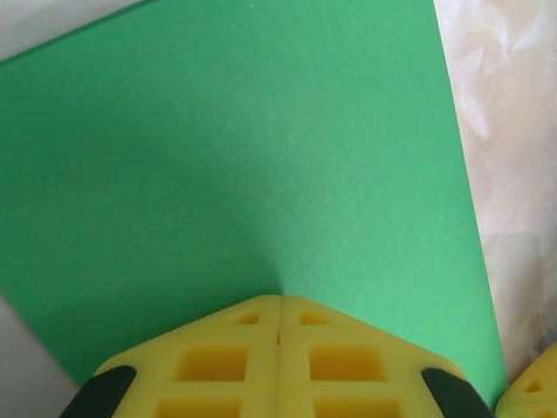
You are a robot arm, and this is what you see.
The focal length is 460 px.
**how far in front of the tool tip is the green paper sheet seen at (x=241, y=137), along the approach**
0.006 meters

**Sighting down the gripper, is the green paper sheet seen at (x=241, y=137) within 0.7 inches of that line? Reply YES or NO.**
NO

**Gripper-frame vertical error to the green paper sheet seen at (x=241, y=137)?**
up: 0.038 meters

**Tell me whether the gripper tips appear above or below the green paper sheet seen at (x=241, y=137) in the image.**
below

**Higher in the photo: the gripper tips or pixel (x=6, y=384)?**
the gripper tips

